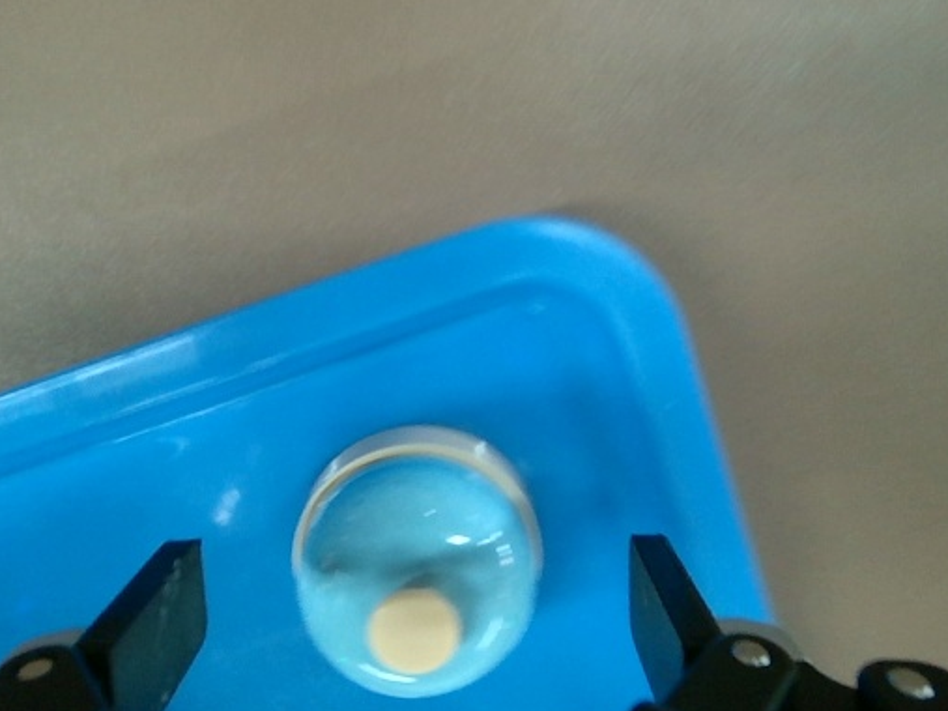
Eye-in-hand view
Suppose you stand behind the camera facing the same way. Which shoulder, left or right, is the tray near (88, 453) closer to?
left
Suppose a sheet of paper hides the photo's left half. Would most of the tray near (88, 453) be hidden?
yes
